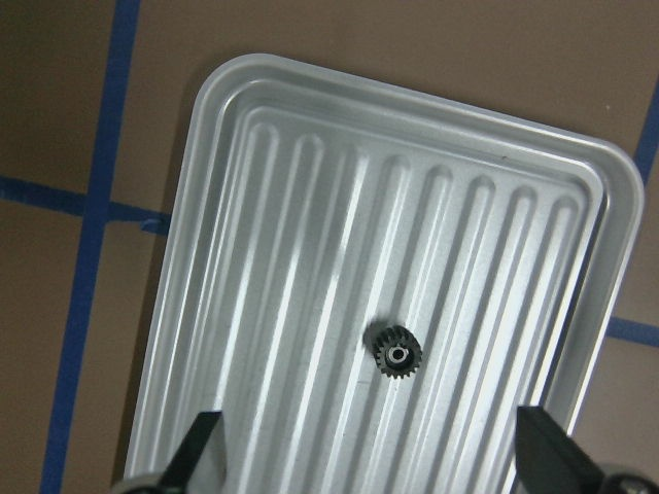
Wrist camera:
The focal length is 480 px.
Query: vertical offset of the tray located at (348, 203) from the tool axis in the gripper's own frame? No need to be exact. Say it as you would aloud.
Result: seventy-one millimetres up
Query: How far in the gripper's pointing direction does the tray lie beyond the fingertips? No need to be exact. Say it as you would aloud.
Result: sixty-five millimetres
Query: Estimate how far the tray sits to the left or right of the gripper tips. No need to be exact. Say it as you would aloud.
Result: four millimetres left
